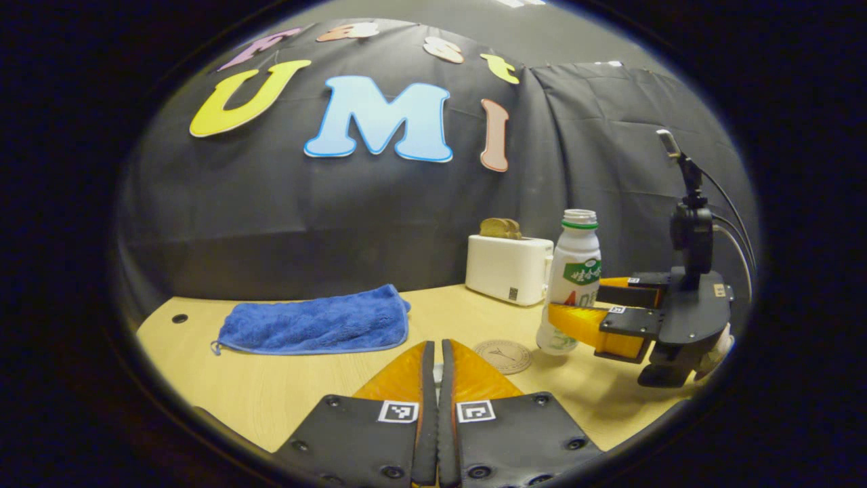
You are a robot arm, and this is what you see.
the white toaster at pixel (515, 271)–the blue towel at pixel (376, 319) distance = 326 mm
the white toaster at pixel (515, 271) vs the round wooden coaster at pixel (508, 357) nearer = the round wooden coaster
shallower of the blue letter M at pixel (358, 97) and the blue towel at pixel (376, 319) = the blue towel
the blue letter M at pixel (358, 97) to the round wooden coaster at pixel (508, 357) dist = 746 mm
